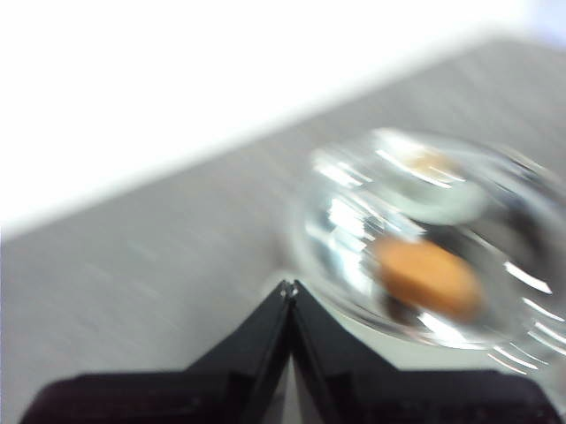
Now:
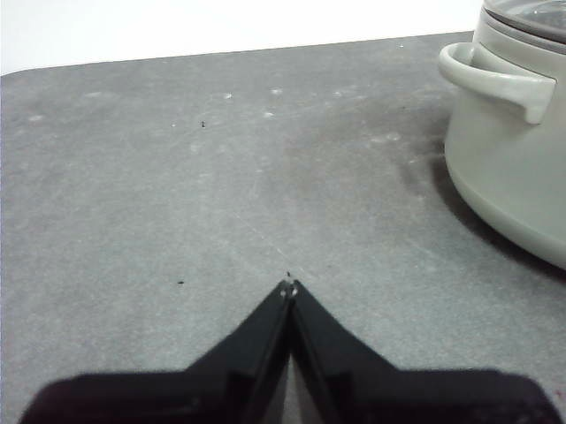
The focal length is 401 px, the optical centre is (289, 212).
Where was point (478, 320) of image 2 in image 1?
out of view
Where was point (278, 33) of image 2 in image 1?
[117, 173]
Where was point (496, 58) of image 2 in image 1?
hidden
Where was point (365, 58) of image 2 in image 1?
[206, 181]
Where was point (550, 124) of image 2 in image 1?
hidden
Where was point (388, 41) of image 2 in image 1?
[220, 149]
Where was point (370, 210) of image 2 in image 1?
hidden
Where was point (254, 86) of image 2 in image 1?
[114, 252]
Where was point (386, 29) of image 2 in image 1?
[214, 139]
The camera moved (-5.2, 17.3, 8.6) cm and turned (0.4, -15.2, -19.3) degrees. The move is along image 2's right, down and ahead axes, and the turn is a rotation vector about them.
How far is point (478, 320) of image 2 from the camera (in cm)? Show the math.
In image 1: out of view, so can't triangulate
Estimated depth ≈ 23.2 cm
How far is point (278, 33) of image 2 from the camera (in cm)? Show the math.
In image 1: (117, 173)
Lens distortion: small
Without the rotation = (117, 173) rotated by (-0.4, 15.2, 19.3) degrees = (251, 144)
Parallax in y = 144 - 33 = 111 px
Pixels from centre = 144 - 212 = -68 px
Depth = (focal length × move down - pixels from centre × move ahead) / parallax = (401 × 17.3 - (-68) × 8.6) / 111 = (6937.3 - (-584.8)) / 111 = 7522.1 / 111 = 67.8 cm
